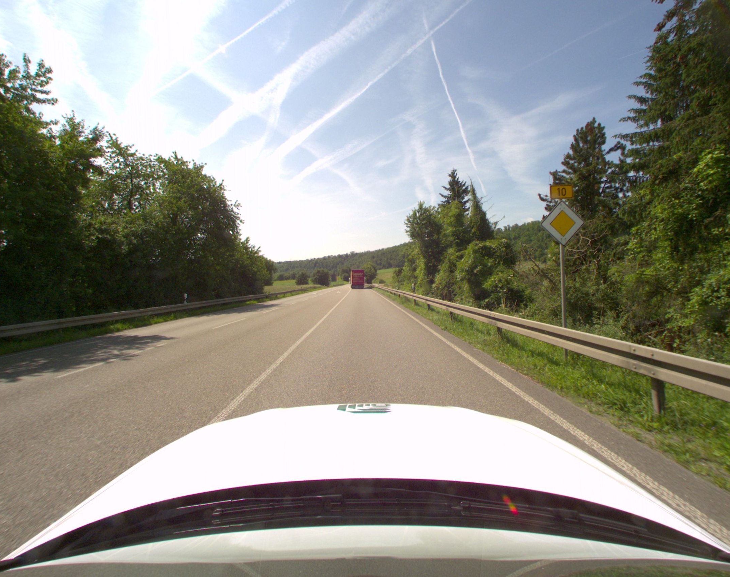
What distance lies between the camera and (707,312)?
25.9 ft

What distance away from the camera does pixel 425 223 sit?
99.9 ft

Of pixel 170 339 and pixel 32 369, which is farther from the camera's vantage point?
pixel 170 339

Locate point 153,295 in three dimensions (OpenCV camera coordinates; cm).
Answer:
(-1250, 41, 1912)

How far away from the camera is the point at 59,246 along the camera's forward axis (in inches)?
465

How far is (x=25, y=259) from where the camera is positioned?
36.4 ft

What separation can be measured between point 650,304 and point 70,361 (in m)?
14.7

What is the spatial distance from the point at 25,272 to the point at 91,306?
18.3 feet

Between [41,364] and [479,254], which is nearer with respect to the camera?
[41,364]

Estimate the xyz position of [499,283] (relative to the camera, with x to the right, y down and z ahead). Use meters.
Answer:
(8.83, -0.34, 21.69)

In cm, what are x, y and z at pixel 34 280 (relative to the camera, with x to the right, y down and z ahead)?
(-1157, -30, 1124)

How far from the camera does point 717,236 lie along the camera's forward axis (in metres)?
7.16

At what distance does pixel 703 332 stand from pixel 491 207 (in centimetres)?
2453

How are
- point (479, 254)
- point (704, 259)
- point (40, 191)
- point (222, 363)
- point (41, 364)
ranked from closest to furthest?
1. point (222, 363)
2. point (41, 364)
3. point (704, 259)
4. point (40, 191)
5. point (479, 254)

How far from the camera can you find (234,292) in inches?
1352

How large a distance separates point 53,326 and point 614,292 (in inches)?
730

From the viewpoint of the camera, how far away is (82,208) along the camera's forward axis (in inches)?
509

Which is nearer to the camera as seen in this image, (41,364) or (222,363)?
(222,363)

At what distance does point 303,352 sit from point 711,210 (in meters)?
9.41

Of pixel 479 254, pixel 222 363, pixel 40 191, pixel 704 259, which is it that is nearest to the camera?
pixel 222 363

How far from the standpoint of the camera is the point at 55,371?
624cm

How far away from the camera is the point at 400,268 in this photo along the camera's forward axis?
61.8 m

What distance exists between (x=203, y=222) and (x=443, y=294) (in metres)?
20.7
